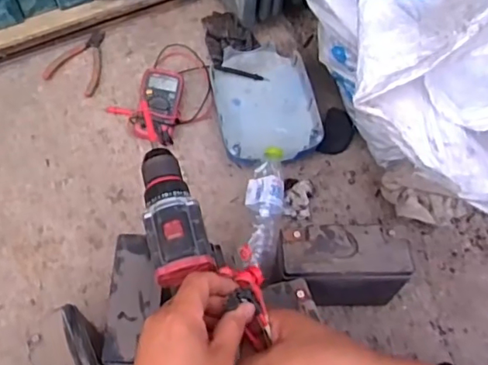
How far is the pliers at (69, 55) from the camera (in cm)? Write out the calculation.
Edges: (43, 78), (104, 32)
True size across the line of sight ≈ 15.3 cm
Size in the image = sqrt((104 - 43)^2 + (78 - 32)^2) = 76 px
Focal length ≈ 540 px
Depth = focal length * true size / size in the image = 540 * 15.3 / 76 = 108.7 cm
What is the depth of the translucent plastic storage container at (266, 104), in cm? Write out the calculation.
Edges: (260, 46), (260, 161)
True size across the line of sight ≈ 21.6 cm
Size in the image = 161 - 46 = 115 px
Depth = focal length * true size / size in the image = 540 * 21.6 / 115 = 101.4 cm
